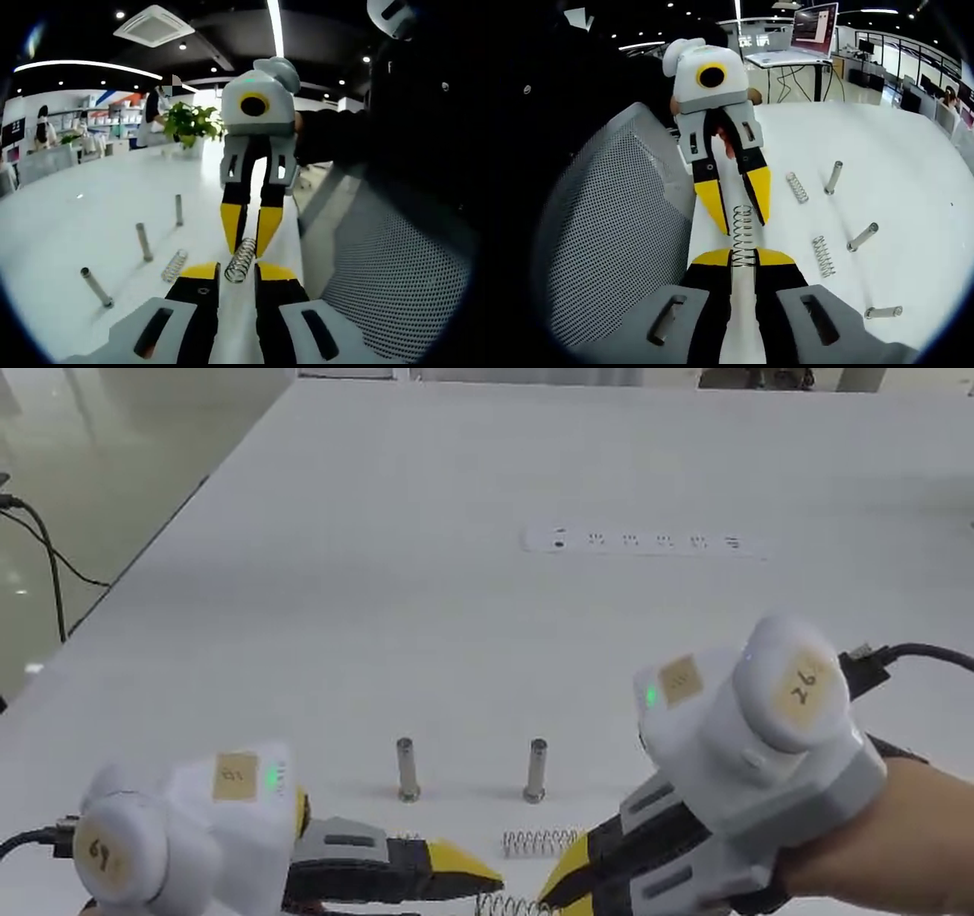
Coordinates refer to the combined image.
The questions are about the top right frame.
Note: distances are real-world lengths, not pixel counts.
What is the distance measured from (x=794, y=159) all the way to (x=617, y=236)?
0.300 m

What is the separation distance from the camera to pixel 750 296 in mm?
143

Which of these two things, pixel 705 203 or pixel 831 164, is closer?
pixel 705 203

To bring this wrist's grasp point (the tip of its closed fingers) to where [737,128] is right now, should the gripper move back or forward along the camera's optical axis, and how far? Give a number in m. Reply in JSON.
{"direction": "forward", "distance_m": 0.027}

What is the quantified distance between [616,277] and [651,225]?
0.091 m

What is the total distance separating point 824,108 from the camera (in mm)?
420

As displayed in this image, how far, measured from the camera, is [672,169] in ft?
0.836

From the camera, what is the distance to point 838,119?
36.4 centimetres

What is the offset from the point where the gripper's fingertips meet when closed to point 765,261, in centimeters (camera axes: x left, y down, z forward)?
(-1.3, -1.2, -3.7)

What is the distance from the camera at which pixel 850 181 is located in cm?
22.3

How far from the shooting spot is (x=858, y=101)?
6.656 feet

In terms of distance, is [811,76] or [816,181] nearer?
[816,181]

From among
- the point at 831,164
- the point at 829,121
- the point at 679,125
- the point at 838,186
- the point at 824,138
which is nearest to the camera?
the point at 679,125

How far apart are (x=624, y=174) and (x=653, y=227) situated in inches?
3.23

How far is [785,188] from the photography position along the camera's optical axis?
0.784 ft

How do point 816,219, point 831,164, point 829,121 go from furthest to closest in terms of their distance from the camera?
point 829,121, point 831,164, point 816,219

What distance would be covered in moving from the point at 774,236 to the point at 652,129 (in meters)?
0.244

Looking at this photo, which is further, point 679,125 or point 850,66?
point 850,66

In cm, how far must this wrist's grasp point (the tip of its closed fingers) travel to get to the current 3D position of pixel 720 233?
8.6

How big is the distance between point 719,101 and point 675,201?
0.170 m

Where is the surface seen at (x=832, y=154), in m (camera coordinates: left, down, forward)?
(-0.186, -0.050, 0.274)

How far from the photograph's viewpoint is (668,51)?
0.364ft

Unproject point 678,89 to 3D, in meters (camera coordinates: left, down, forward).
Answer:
(0.054, -0.083, 0.124)

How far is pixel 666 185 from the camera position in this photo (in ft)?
0.778

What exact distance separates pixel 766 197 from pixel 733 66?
119 millimetres

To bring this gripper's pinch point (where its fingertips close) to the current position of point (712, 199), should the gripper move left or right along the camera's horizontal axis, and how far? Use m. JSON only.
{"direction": "left", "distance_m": 0.025}

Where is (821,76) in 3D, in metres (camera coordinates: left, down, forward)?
(-0.398, -0.494, 0.573)
